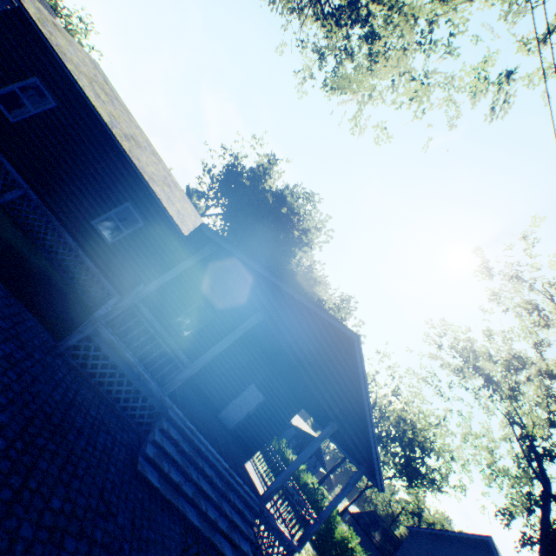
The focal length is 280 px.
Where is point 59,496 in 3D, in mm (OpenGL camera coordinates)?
(-3090, -3090, -3932)

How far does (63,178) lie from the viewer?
10.4m

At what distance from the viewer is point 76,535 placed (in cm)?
376

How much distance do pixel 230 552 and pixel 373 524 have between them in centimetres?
3306

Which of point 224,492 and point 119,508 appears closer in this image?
point 119,508

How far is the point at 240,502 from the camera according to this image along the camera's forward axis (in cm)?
815

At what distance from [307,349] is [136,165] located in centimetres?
897

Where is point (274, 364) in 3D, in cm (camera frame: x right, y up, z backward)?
(-15, -413, -1330)

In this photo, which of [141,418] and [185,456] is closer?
[185,456]

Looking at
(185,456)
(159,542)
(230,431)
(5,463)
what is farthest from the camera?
(230,431)

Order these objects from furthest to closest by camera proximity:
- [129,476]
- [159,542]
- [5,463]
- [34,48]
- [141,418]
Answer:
[34,48]
[141,418]
[129,476]
[159,542]
[5,463]

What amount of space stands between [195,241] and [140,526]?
7.78 m

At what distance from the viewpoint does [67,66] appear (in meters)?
9.19

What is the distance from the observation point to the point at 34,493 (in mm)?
3631

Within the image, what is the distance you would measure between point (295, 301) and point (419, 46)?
1050cm

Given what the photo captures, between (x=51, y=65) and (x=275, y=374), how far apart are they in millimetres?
15651

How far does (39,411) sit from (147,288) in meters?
3.24

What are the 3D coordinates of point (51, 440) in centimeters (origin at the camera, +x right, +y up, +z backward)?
(-366, -263, -450)

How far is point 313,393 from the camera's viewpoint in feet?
31.9

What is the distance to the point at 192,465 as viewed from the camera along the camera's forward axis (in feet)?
24.5

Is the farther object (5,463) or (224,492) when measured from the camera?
(224,492)

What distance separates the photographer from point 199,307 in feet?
73.5

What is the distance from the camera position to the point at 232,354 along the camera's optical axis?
43.9 feet
